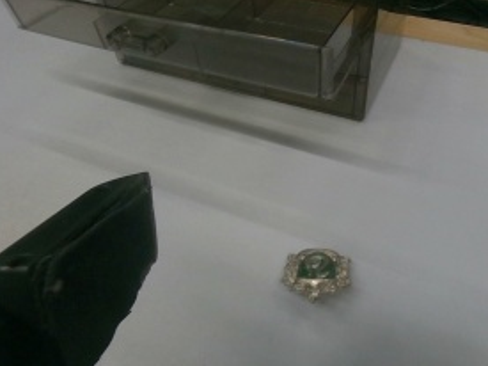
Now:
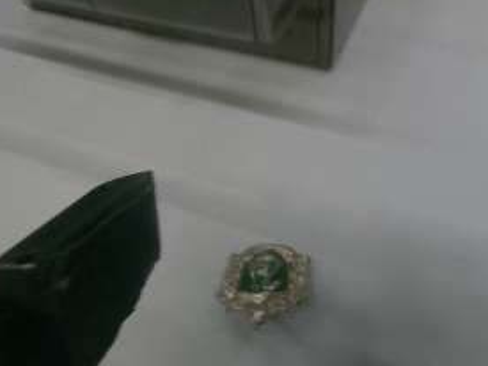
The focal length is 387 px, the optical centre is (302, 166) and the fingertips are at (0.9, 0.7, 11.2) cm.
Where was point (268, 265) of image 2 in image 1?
[319, 262]
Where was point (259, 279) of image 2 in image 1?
[314, 270]
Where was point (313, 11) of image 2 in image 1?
[353, 75]
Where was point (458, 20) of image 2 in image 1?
[468, 85]
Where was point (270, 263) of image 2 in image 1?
[321, 261]
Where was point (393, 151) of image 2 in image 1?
[415, 185]
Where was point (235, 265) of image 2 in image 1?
[293, 261]
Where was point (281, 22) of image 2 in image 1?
[337, 85]
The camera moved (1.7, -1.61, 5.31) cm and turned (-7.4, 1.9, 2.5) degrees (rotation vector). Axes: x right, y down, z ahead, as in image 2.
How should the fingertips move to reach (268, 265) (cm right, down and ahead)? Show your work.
In image 1: (319, 262)
Lens distortion: small
With the camera's turn undone = (319, 262) rotated by (7.4, -1.9, -2.5) degrees = (309, 210)
Shift in y = 210 - 265 = -55 px
Pixels from centre = 210 - 166 = 44 px
Depth = (focal length · move down - pixels from centre · move ahead) / shift = (387 · (-1.61) - 44 · 5.31) / (-55) = (-623.07 - 233.64) / (-55) = -856.71 / (-55) = 15.6 cm
Right of the camera = (x - centre x) · depth / focal length = (268 - 302) · 15.6 / 387 = -1.4 cm
Down from the camera = (y - centre y) · depth / focal length = (265 - 166) · 15.6 / 387 = 4.0 cm
Offset = (right, down, depth) - fingertips = (-1.4, 4.0, 15.6) - (0.9, 0.7, 11.2) = (-2.3, 3.3, 4.4) cm
Would the fingertips close on that exact spot? no
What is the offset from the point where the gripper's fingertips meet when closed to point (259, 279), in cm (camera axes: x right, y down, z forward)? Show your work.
In image 1: (314, 270)
Lens distortion: small
With the camera's turn undone = (314, 270) rotated by (7.4, -1.9, -2.5) degrees = (304, 218)
Shift in y = 218 - 279 = -61 px
Pixels from centre = 218 - 166 = 52 px
Depth = (focal length · move down - pixels from centre · move ahead) / shift = (387 · (-1.61) - 52 · 5.31) / (-61) = (-623.07 - 276.12) / (-61) = -899.19 / (-61) = 14.7 cm
Right of the camera = (x - centre x) · depth / focal length = (259 - 302) · 14.7 / 387 = -1.6 cm
Down from the camera = (y - centre y) · depth / focal length = (279 - 166) · 14.7 / 387 = 4.3 cm
Offset = (right, down, depth) - fingertips = (-1.6, 4.3, 14.7) - (0.9, 0.7, 11.2) = (-2.5, 3.6, 3.5) cm
Would the fingertips close on that exact spot? no
